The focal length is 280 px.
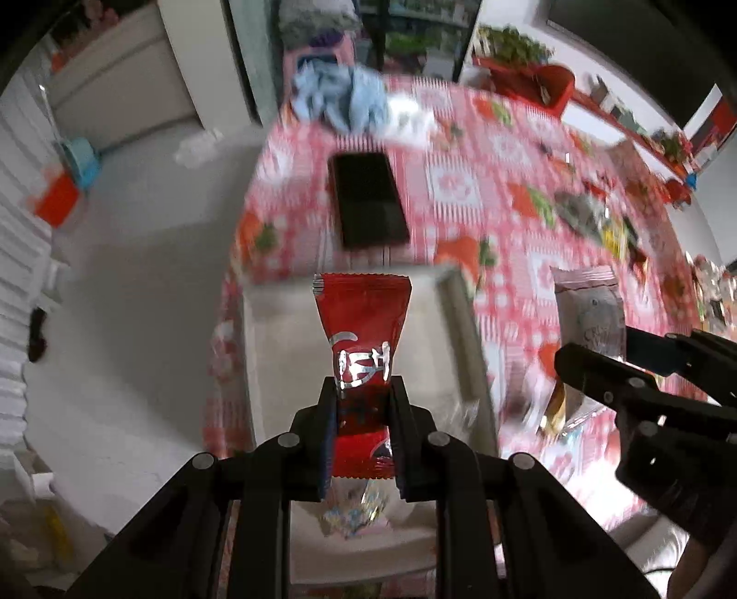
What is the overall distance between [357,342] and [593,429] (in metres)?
0.37

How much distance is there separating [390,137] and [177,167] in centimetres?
130.8

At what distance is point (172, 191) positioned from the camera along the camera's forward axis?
1.02 meters

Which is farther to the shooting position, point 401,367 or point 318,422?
point 401,367

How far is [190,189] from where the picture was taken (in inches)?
40.38

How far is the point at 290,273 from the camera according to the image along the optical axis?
0.30 meters

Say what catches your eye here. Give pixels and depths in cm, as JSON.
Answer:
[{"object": "black phone", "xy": [368, 198], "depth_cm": 32.4}, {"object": "floor", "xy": [138, 285], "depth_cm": 88.4}, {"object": "strawberry tablecloth", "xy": [460, 184], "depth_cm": 34.9}, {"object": "red snack packet", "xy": [361, 332], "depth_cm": 10.5}, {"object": "white box", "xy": [286, 350], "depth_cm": 26.8}]

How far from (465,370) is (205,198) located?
1.21 m

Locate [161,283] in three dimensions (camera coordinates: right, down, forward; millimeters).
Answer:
(-775, -120, 893)

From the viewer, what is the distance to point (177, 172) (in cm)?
105.5

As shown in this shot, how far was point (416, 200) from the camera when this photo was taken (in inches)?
13.24

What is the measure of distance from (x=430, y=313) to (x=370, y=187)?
0.568ft

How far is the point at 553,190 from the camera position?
0.37 meters

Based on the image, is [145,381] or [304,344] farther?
[145,381]

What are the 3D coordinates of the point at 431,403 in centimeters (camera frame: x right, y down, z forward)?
(6.7, 8.7, 26.2)

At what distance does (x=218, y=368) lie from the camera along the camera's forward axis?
23.8cm

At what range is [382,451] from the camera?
112 mm

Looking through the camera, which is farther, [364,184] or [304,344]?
[364,184]
